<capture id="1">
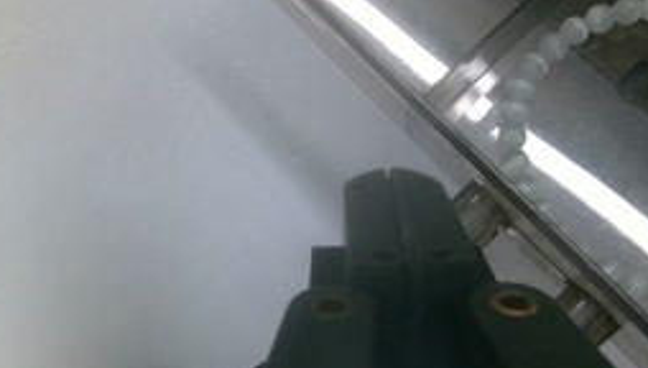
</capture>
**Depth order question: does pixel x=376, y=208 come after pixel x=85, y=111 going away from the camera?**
No

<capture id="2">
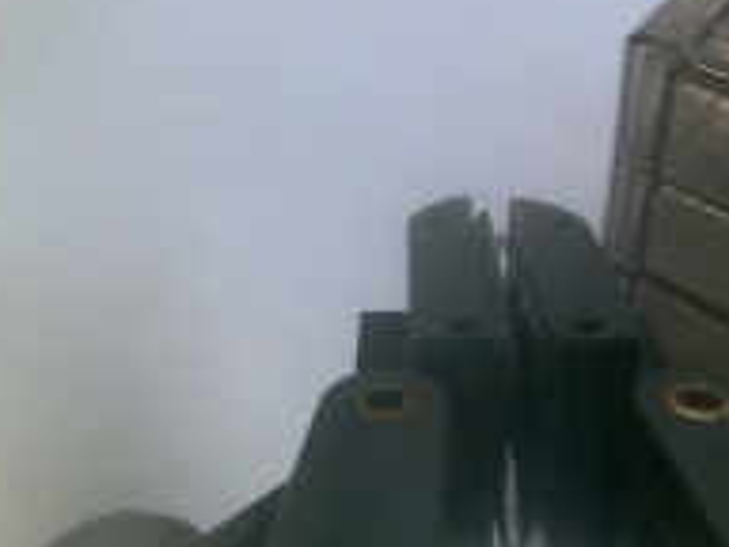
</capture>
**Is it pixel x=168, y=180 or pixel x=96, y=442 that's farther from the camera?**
Pixel x=168, y=180

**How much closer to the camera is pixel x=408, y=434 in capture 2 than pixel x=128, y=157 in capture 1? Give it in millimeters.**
141 millimeters

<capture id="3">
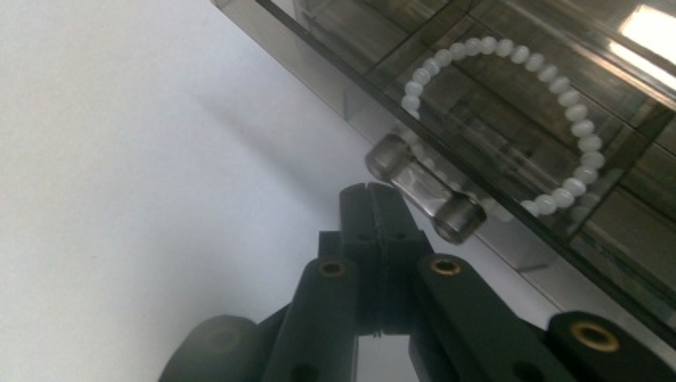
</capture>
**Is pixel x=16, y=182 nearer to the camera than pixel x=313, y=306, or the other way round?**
Pixel x=313, y=306

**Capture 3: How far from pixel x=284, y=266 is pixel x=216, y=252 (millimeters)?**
37 millimeters

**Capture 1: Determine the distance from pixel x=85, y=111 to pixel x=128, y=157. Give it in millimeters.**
28 millimeters

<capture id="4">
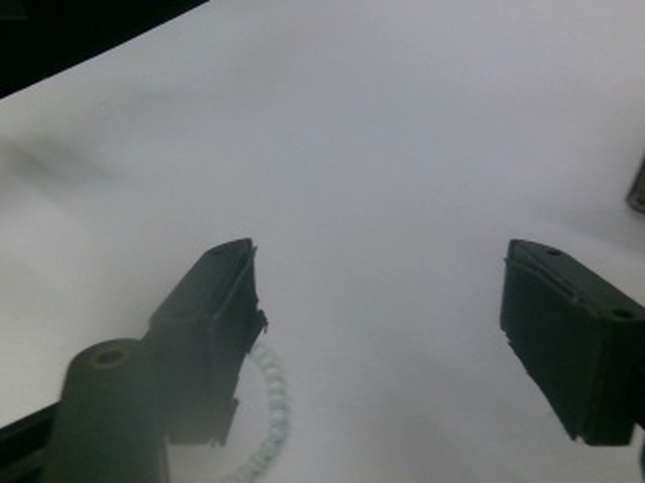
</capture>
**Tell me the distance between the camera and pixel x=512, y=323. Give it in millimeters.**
91 millimeters

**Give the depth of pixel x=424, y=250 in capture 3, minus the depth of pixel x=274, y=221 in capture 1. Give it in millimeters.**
-116 millimeters

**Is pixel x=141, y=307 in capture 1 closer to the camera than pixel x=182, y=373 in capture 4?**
No

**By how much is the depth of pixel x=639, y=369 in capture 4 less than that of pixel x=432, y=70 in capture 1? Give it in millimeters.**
131 millimeters

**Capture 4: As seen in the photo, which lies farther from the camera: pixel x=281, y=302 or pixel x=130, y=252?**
Pixel x=130, y=252

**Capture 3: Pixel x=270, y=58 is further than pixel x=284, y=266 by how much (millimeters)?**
38 millimeters

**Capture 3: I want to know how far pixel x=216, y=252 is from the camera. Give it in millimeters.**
181 millimeters

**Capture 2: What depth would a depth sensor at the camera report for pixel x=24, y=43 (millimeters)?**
359 millimeters

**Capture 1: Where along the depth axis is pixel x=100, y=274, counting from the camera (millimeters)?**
199 millimeters

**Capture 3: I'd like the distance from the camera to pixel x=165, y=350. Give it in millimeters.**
168 millimeters

